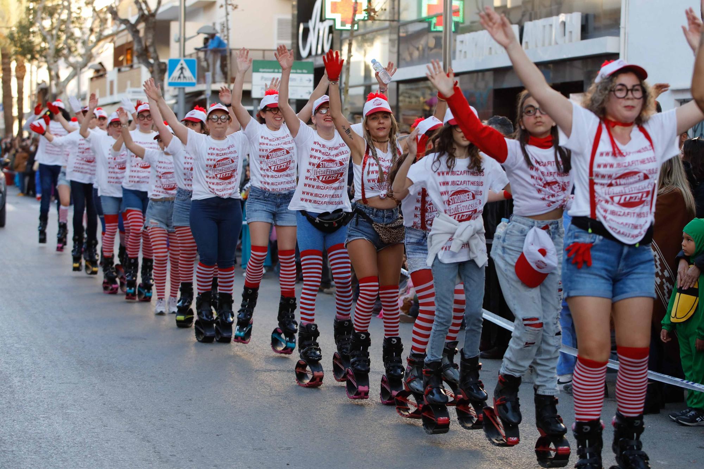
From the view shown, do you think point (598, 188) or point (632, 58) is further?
point (632, 58)

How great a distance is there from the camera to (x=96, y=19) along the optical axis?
1863 inches

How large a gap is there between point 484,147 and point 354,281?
711 centimetres

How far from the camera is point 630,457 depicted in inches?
180

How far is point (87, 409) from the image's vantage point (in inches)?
247

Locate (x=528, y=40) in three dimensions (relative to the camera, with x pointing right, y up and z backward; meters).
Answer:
(3.43, 3.75, -18.22)

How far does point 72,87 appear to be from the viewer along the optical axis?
7112 centimetres

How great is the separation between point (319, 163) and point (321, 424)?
2146mm

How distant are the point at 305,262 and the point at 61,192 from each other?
28.4 feet

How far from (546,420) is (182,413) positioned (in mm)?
2462

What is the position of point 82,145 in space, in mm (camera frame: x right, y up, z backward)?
(-3821, 1268, -13336)

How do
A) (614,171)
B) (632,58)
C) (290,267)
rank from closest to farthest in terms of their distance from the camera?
(614,171) → (290,267) → (632,58)

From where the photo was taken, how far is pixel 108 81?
5631cm

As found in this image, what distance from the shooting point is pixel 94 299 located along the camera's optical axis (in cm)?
1130

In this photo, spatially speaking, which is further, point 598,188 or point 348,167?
point 348,167

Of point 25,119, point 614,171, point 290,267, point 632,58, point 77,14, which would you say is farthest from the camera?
point 25,119

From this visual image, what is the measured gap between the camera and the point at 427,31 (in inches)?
886

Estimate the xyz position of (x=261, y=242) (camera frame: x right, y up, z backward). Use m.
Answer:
(-0.80, -0.07, -8.30)

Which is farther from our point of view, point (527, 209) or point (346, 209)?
point (346, 209)

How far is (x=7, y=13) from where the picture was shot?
158 ft

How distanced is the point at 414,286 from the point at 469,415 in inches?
35.1

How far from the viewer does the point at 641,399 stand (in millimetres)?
4703

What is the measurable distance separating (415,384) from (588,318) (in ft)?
5.76
